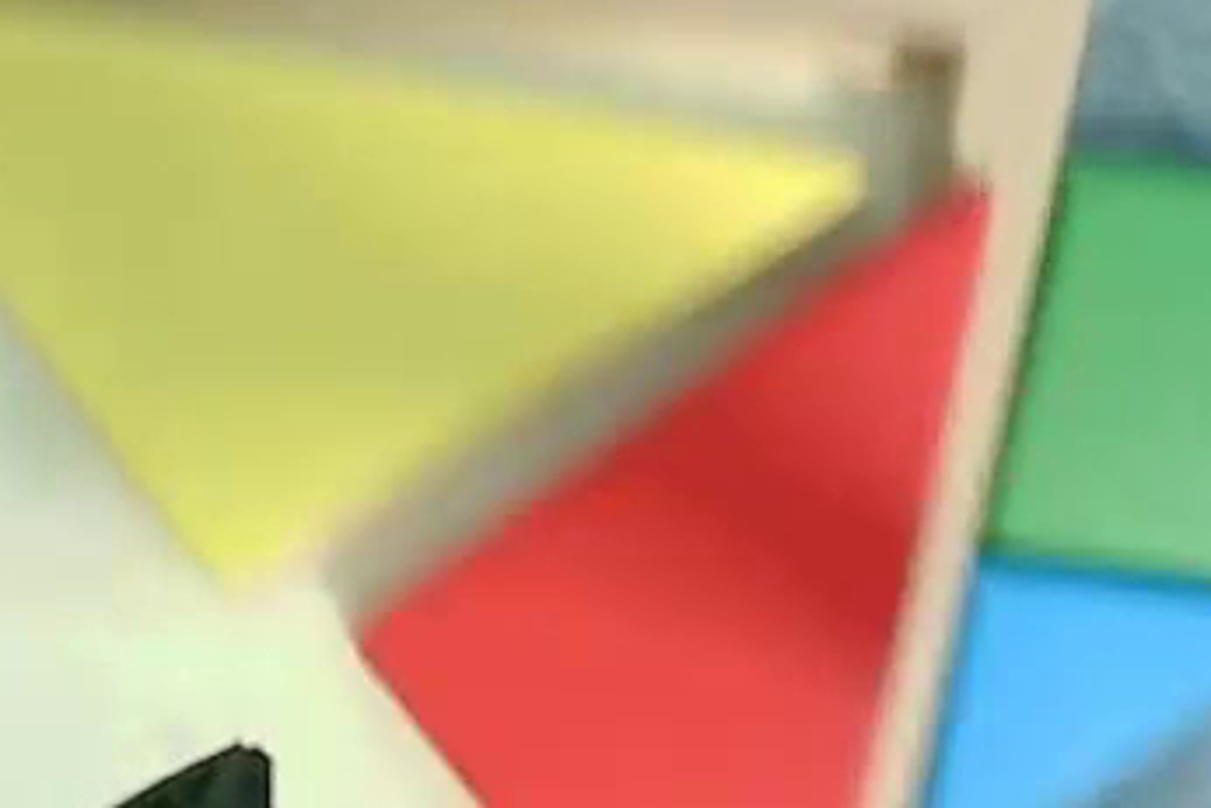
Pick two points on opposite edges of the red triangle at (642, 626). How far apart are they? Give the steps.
True span ≈ 4.2 cm
Edges: (426, 581), (881, 676)
Apparent span = √((881 − 426)² + (676 − 581)²) = 465 px
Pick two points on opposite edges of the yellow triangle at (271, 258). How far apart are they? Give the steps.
True span ≈ 4.7 cm
Edges: (212, 564), (313, 50)
Apparent span = √((313 − 212)² + (564 − 50)²) = 524 px
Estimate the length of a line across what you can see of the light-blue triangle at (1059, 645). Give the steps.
True span ≈ 2.3 cm
Edges: (1007, 565), (1138, 768)
Apparent span = √((1138 − 1007)² + (768 − 565)²) = 242 px
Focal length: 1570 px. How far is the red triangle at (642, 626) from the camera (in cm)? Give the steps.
Distance = focal length × true span / apparent span = 1570 × 4.2 / 465 = 14.2 cm
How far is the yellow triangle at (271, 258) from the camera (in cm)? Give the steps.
Distance = focal length × true span / apparent span = 1570 × 4.7 / 524 = 14.1 cm
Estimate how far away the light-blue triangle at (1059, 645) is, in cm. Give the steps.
Distance = focal length × true span / apparent span = 1570 × 2.3 / 242 = 14.9 cm
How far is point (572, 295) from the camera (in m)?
0.138
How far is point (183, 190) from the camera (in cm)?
13.8
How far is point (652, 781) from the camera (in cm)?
14.8
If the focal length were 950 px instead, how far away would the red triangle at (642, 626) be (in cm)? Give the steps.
Distance = focal length × true span / apparent span = 950 × 4.2 / 465 = 8.6 cm
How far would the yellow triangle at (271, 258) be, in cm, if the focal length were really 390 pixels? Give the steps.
Distance = focal length × true span / apparent span = 390 × 4.7 / 524 = 3.5 cm
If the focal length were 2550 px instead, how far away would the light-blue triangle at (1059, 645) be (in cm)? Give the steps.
Distance = focal length × true span / apparent span = 2550 × 2.3 / 242 = 24.2 cm
